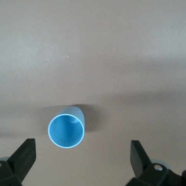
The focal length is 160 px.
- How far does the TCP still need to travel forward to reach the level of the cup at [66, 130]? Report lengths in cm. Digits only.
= 25.1
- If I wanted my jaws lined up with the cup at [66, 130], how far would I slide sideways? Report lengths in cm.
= 5.9 left
